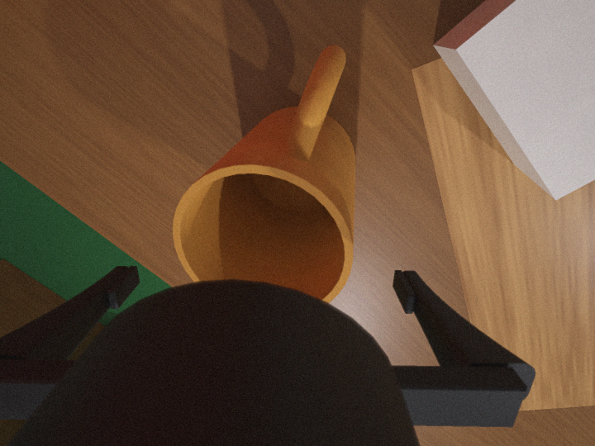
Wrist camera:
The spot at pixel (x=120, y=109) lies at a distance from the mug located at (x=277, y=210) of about 11.8 cm.
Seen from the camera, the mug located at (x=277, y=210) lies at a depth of 21.8 cm.
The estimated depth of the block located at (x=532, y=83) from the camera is 13.0 cm.
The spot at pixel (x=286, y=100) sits 19.3 cm from the camera.
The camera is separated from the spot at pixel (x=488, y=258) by 22.2 cm.
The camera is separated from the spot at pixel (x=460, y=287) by 23.7 cm.
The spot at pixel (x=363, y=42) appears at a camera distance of 17.2 cm.
